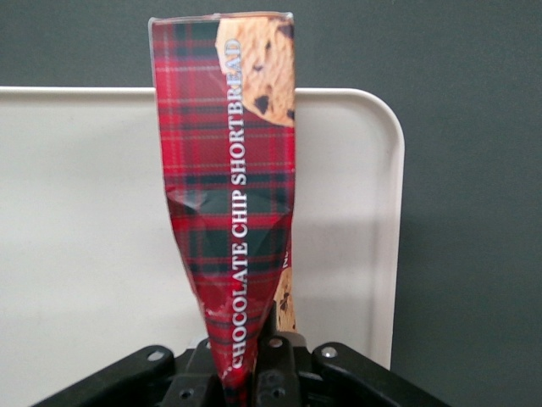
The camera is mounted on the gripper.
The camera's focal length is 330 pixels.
Query: Estimate the camera's range to the spot at pixel <88, 298>. [cm]
Result: About 21.5 cm
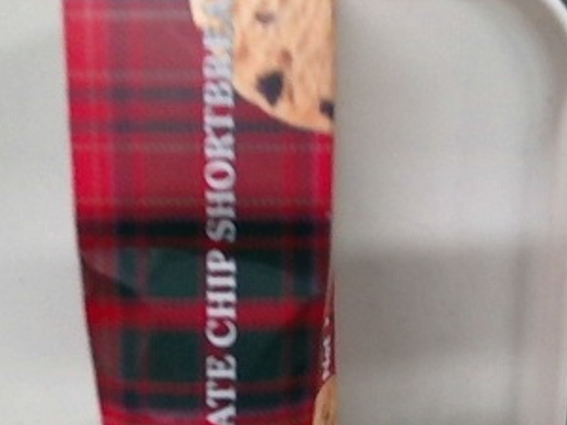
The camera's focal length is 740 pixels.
Query: Estimate the camera's range to the spot at pixel <288, 187>. [cm]
Result: About 12.3 cm
